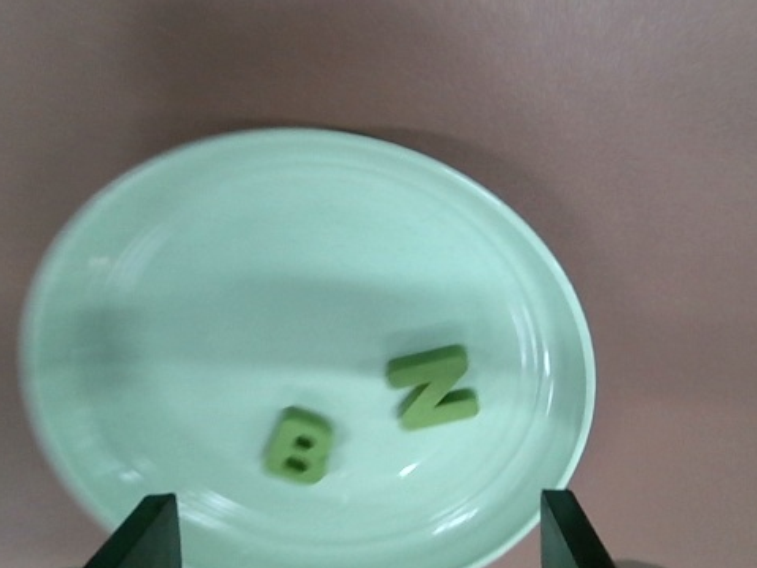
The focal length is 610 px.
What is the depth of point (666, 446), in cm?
25.3
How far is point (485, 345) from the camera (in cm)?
23.0
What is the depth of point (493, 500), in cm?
24.7
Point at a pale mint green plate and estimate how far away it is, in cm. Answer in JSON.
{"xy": [209, 293], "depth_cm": 22.1}
